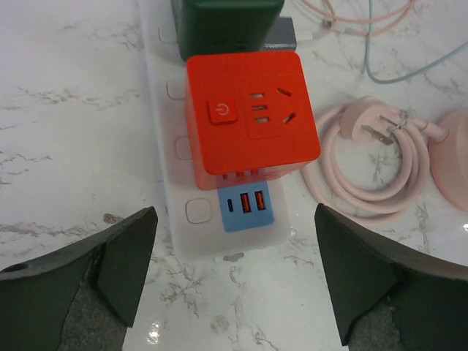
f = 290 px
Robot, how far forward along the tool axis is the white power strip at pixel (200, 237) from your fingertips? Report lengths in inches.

About 0.2 inches

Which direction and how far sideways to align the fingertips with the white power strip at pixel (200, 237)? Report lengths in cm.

2.2 centimeters to the left

